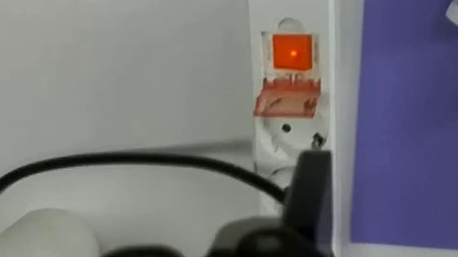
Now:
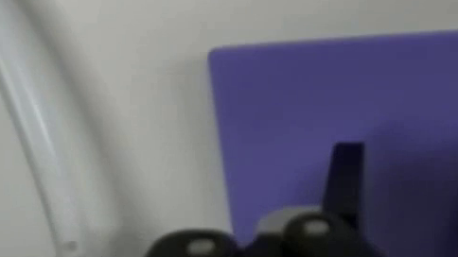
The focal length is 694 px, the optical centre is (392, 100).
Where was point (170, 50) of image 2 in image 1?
out of view
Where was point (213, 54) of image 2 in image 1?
out of view
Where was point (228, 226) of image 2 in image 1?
out of view
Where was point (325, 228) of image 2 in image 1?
on the gripper
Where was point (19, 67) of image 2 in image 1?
out of view
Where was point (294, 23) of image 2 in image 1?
out of view
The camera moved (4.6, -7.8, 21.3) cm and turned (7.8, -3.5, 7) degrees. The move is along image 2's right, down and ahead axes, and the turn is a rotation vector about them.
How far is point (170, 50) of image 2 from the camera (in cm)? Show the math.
Same point in image 1: out of view, so can't triangulate
Depth ~ 17.8 cm
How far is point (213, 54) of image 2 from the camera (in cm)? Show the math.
Same point in image 1: out of view, so can't triangulate
Depth ~ 17.7 cm
